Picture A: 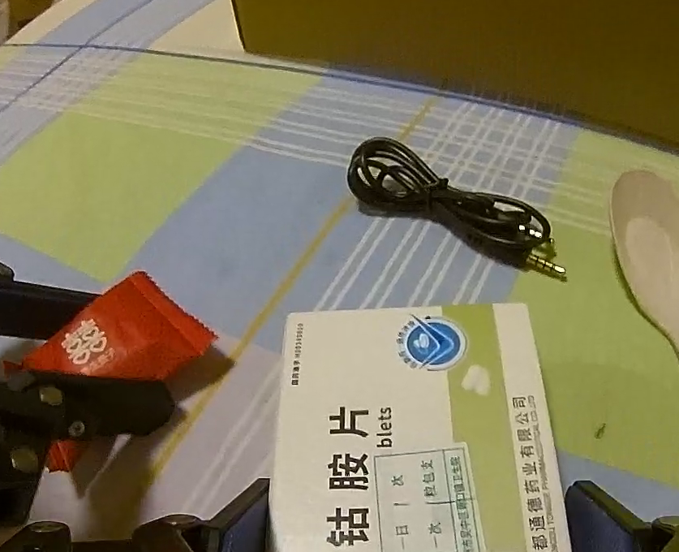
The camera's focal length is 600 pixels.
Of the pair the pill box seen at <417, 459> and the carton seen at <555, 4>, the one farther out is the carton.
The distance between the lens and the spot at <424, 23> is 28.7 centimeters.
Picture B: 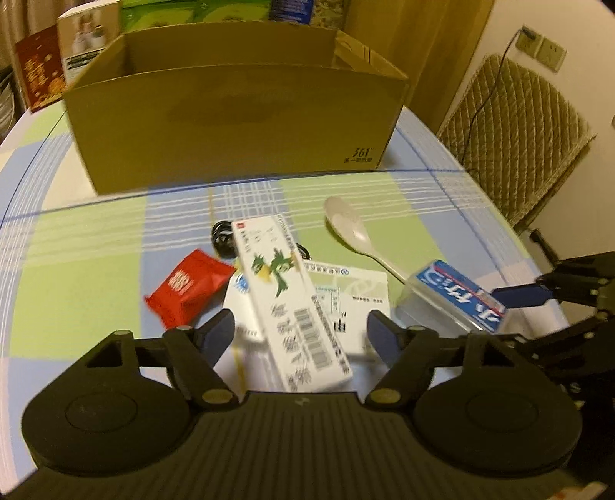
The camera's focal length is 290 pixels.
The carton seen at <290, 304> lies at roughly 17.8 centimeters from the camera.
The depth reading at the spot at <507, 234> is 34.4 centimeters.
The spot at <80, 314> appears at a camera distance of 19.7 centimeters.
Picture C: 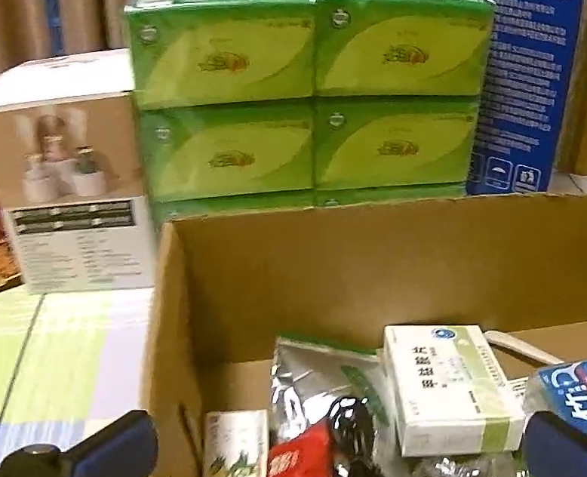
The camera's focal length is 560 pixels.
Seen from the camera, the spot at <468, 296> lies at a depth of 40.9 centimeters.
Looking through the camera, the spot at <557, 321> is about 43.5 centimeters away.
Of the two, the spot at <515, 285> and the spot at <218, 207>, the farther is the spot at <218, 207>.
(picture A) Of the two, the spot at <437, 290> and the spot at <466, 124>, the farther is the spot at <466, 124>.
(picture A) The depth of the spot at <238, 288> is 23.0 centimeters.
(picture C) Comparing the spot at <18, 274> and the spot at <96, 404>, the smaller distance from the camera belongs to the spot at <96, 404>.
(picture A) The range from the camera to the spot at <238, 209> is 26.2 centimeters.
